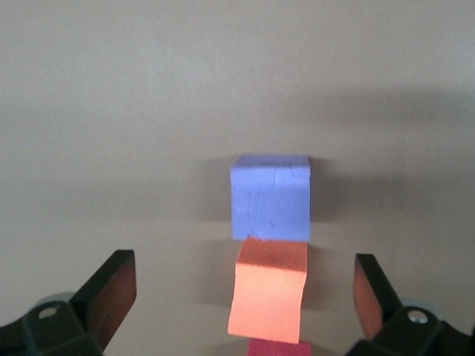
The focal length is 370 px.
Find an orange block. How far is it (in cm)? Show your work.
Location: (271, 266)
Endpoints: (236, 285), (302, 293)
Size in the image = √((302 − 236)² + (293 − 285)²) = 66 px
Real size ≈ 5.3 cm
Distance from the camera = focal length × real size / size in the image = 370 × 5.3 / 66 = 29.7 cm
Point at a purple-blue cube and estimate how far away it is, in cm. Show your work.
Location: (271, 184)
Endpoints: (231, 198), (309, 198)
Size in the image = 309 − 231 = 78 px
Real size ≈ 6.0 cm
Distance from the camera = focal length × real size / size in the image = 370 × 6.0 / 78 = 28.5 cm
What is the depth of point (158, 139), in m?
0.351
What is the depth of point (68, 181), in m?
0.363
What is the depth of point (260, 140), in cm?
34.4
